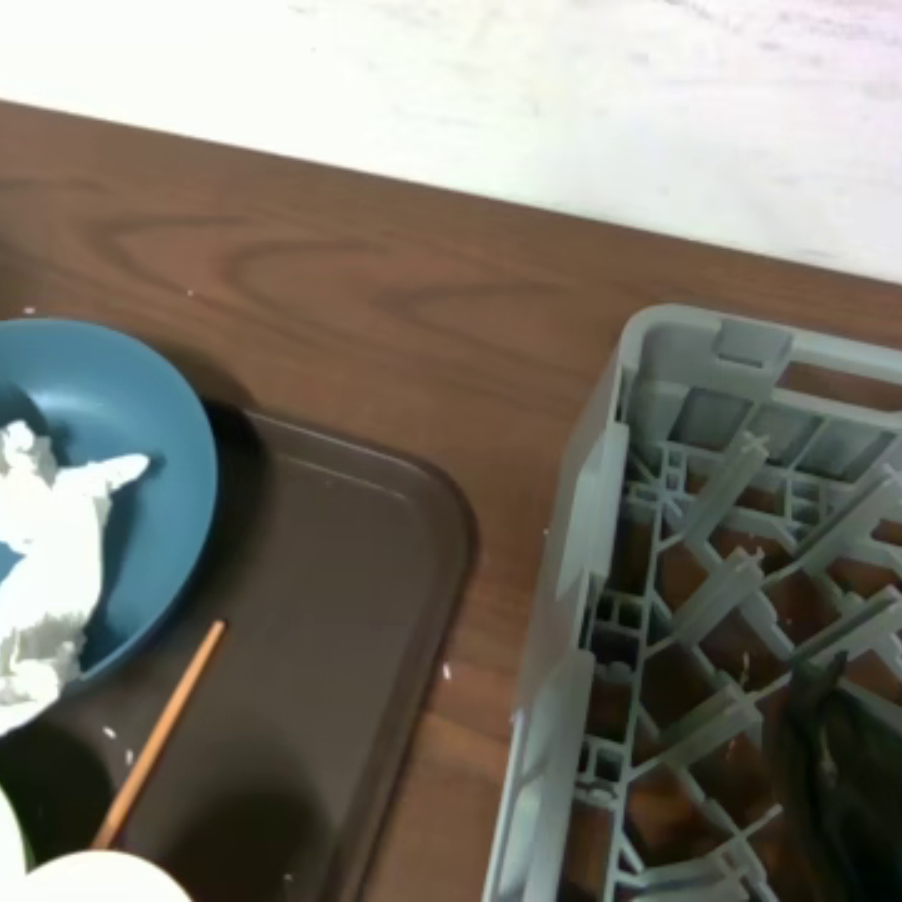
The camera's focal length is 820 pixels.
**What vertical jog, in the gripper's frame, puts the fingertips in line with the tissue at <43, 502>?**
It's 0.109 m down.

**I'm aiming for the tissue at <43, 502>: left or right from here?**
Left, judging by the image.

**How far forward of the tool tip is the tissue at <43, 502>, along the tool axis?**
That'd be 0.260 m.

